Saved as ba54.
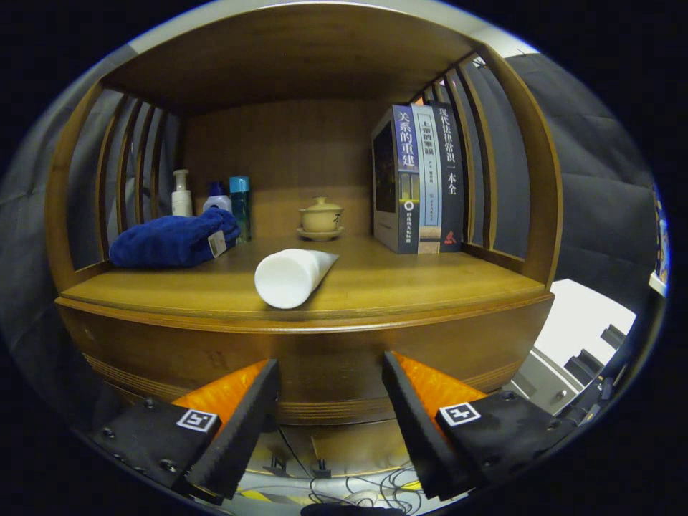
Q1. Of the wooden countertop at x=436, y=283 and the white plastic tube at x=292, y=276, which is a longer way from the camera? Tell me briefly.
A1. Looks like the wooden countertop.

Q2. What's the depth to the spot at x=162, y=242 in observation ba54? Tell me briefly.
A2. Maybe 23.4 cm.

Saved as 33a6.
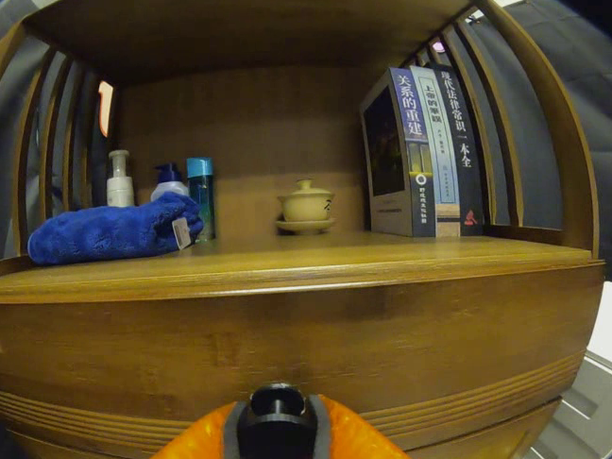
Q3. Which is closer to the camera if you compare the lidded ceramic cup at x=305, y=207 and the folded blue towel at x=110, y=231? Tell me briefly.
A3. The folded blue towel.

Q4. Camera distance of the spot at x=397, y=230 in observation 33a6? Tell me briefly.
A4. The spot at x=397, y=230 in observation 33a6 sits about 40.6 cm away.

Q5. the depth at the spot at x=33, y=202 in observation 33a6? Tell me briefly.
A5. 30.9 cm from the camera.

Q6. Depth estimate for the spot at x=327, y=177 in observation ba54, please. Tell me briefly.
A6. 48.1 cm from the camera.

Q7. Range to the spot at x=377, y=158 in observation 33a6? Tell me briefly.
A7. I'd estimate 45.6 cm.

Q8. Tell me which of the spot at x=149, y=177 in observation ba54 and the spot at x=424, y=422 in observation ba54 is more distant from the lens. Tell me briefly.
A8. The spot at x=149, y=177 in observation ba54 is more distant.

